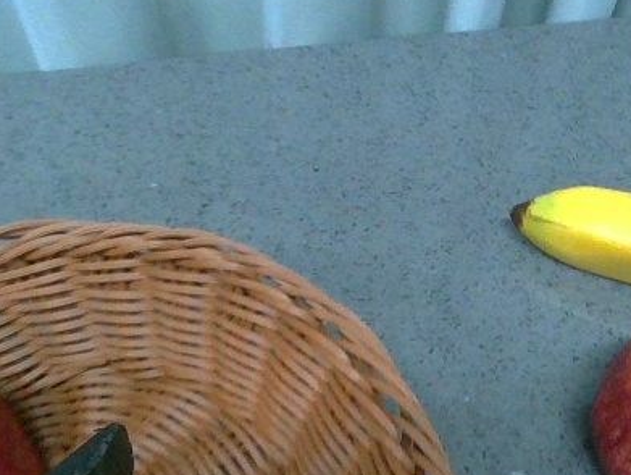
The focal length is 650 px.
Relative to the camera, the surface at [36, 278] sits at a depth of 23 centimeters.
The surface at [510, 104] appears at a camera distance of 39 centimeters.
From the viewpoint, the surface at [134, 113] is farther than the surface at [50, 414] by approximately 13 centimeters.
